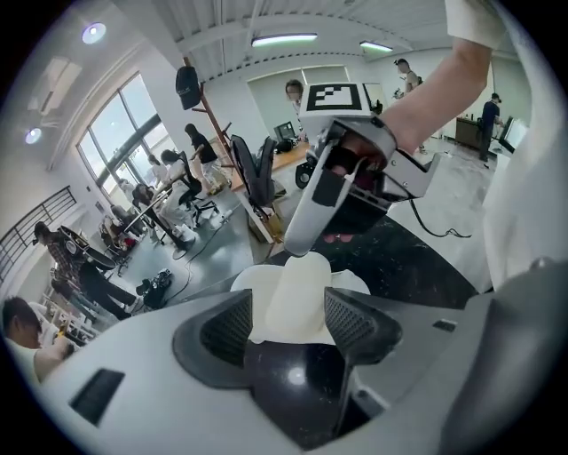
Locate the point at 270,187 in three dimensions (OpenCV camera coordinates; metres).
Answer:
(-0.104, -0.240, 0.832)

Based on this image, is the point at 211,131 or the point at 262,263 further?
the point at 211,131

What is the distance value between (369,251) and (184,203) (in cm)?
236.8

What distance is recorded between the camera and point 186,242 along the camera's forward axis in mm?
1645

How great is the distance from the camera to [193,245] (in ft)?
5.027

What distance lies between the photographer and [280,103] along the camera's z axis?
9.662ft

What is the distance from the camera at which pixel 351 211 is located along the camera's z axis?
134mm

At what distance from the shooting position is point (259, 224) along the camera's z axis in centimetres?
129.7

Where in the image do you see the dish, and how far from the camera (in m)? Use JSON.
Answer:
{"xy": [357, 283], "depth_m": 0.128}

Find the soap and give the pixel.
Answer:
(298, 298)

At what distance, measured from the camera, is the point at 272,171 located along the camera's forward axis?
1.065 meters

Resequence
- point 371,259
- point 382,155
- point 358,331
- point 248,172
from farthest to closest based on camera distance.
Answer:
point 248,172, point 371,259, point 382,155, point 358,331

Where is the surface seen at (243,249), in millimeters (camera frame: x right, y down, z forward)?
(-387, 220, 1166)

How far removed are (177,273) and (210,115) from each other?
153.9cm

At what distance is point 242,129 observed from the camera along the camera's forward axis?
119.05 inches

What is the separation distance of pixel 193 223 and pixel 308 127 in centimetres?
230.6

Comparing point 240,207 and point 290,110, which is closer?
point 240,207

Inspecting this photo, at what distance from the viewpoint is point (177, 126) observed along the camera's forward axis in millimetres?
2291

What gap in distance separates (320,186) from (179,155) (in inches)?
95.79
